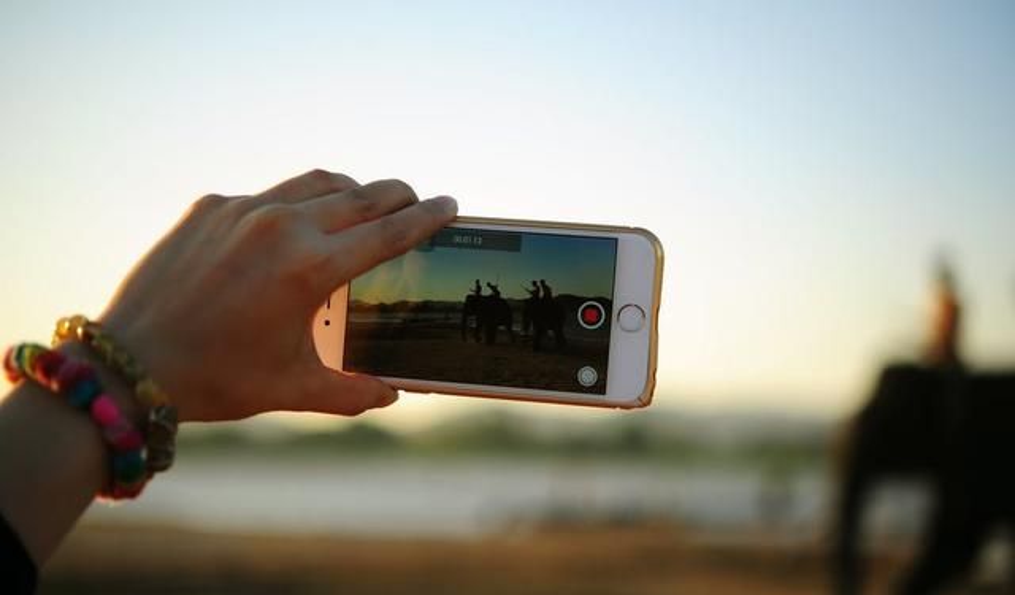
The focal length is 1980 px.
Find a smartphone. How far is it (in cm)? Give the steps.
Pixel: (508, 313)
Edge pixels: (314, 322), (657, 307)
Size in the image = √((657 - 314)² + (322 - 307)²) = 343 px
Actual size ≈ 13.2 cm
Distance = focal length · actual size / size in the image = 1980 · 13.2 / 343 = 76.2 cm
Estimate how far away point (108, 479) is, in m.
0.497
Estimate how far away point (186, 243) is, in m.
0.530
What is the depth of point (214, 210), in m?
0.549
